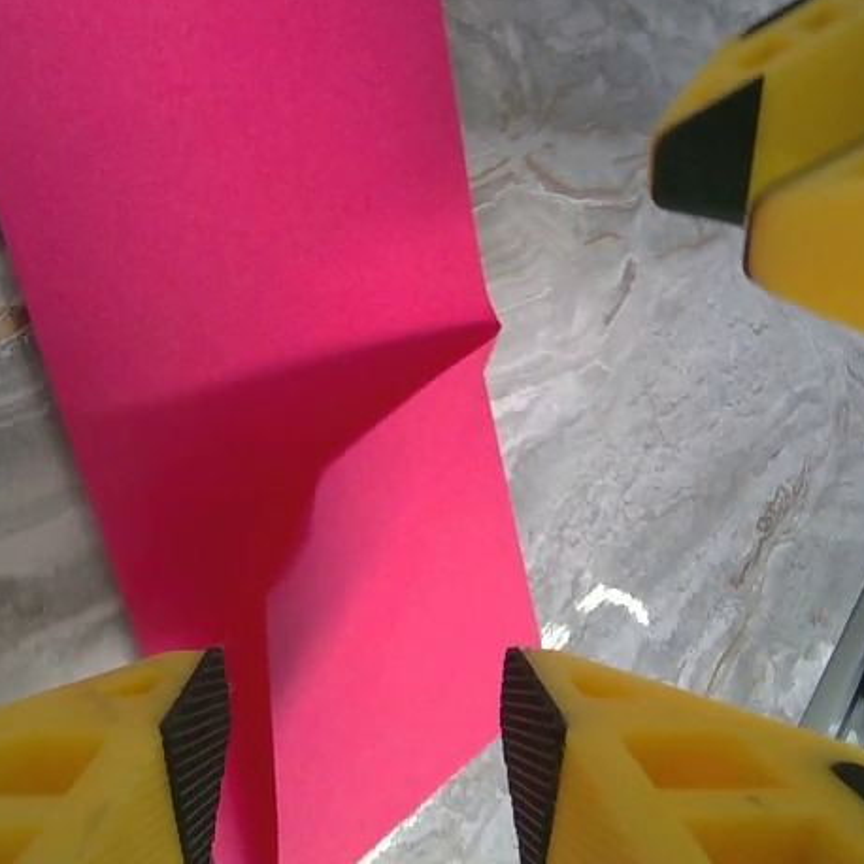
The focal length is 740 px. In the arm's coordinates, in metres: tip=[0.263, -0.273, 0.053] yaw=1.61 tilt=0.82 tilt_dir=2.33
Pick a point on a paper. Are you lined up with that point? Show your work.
Paper: pixel (221, 146)
Where the gripper would land, going straight down: (213, 631)
Offset right in the image ≈ -0.002 m
Offset up in the image ≈ 0.082 m
Image right, in the arm's axes = (cos(yaw), sin(yaw)) = (cos(1.61), sin(1.61)) = (-0.039, 0.999)
Image up, in the arm's axes = (-sin(yaw), cos(yaw)) = (-0.999, -0.039)
Move = offset right × image right + offset up × image up = -0.002 × (-0.039, 0.999) + 0.082 × (-0.999, -0.039) = (-0.082, -0.005) m
Goal = tip + move = (0.263, -0.273) + (-0.082, -0.005) = (0.181, -0.278) m
Distance to move = √((-0.082)² + (-0.005)²) = 0.082 m
Lined up (within 0.02 m)? 0.082 ≥ 0.02, so no
